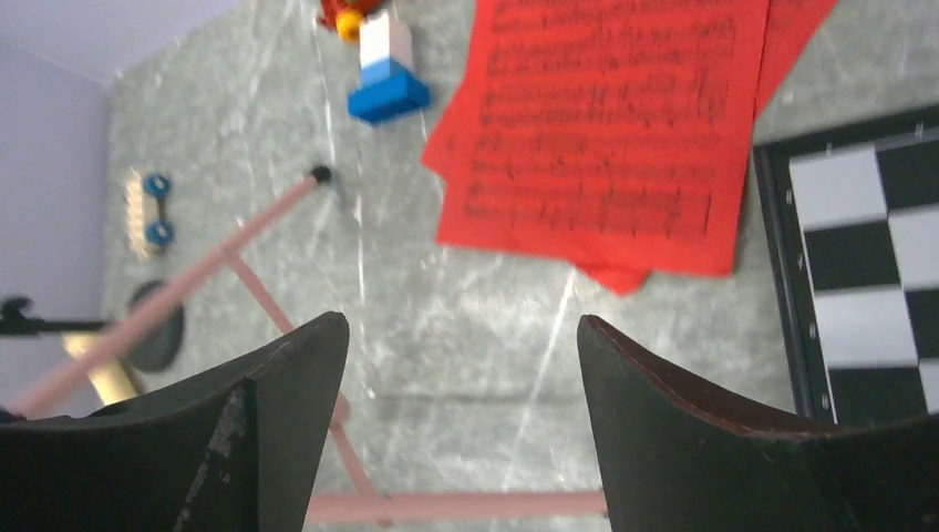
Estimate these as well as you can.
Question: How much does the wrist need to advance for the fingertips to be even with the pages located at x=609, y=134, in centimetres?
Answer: 19.6 cm

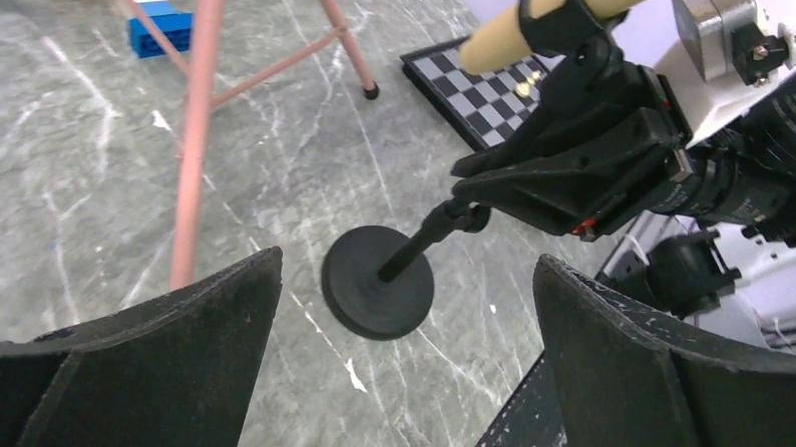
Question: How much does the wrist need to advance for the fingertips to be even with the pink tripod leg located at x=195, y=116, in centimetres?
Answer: 12.3 cm

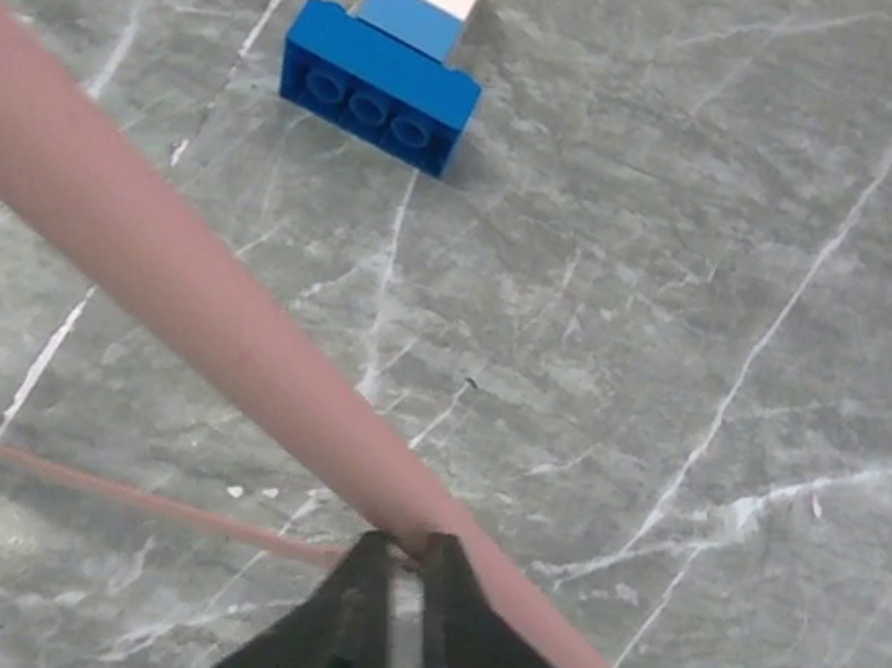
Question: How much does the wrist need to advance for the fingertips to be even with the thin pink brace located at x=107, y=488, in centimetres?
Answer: 7.8 cm

